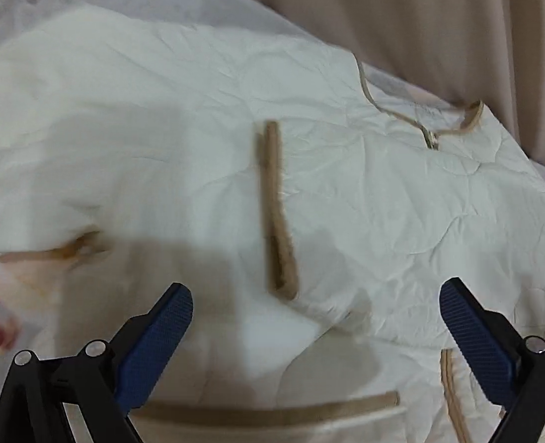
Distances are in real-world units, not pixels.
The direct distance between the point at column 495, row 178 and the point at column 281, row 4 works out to 0.330 metres.
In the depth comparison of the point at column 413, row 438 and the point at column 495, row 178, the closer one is the point at column 413, row 438.
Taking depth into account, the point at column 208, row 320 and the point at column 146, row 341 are 0.081 metres apart.
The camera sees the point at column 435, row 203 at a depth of 0.250 metres.
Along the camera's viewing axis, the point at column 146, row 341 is 0.082 metres out.
